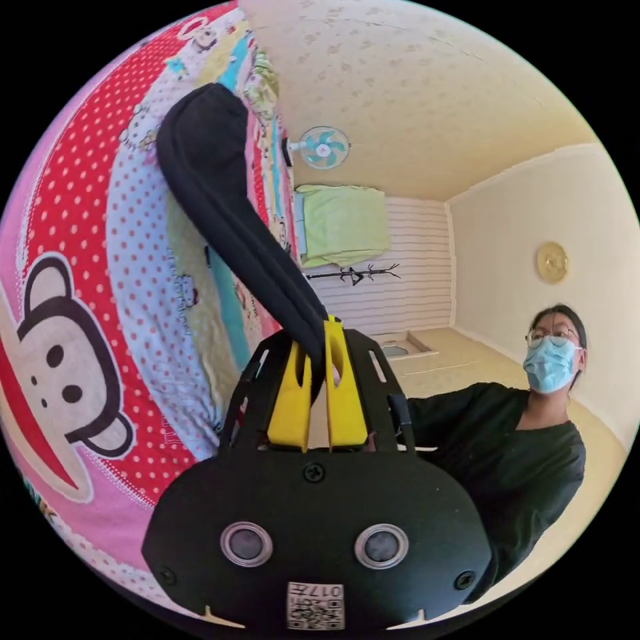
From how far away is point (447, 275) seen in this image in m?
2.493

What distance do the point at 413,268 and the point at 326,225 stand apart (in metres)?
1.393

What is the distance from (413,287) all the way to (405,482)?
2.888 meters

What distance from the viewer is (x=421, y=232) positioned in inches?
90.67

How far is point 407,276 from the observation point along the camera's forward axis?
8.168ft

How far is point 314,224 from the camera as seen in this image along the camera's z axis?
6.314 feet

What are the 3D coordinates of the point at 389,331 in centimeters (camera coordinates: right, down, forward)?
(100.3, 7.0, 273.3)

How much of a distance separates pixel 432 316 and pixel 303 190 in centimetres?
254.7

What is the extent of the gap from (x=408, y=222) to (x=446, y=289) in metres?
1.191

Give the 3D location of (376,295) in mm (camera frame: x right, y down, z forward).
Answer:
(743, -436, 2544)

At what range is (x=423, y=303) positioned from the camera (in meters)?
2.619

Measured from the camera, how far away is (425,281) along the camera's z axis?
2523 mm

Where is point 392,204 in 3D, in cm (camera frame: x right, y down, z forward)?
(95.7, -169.3, 217.9)

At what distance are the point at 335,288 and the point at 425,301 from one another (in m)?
1.418

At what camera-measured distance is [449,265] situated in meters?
2.443

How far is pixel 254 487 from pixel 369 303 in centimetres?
264.8

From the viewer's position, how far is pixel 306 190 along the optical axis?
179.2 centimetres

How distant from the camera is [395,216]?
7.313 feet
